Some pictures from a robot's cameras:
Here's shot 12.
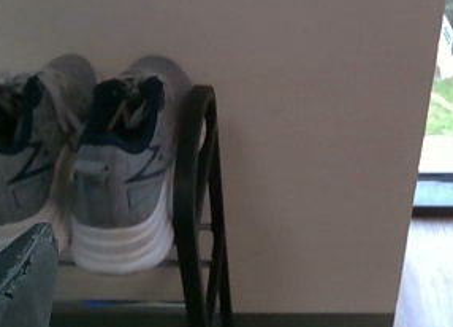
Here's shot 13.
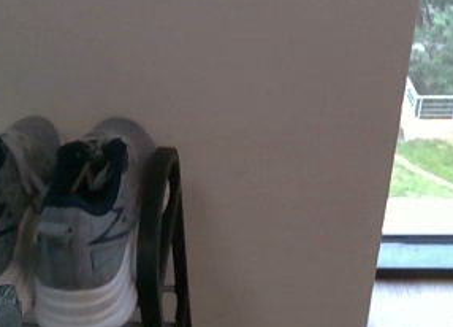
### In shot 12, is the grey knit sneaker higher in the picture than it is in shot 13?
Yes.

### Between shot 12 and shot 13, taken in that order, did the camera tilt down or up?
Up.

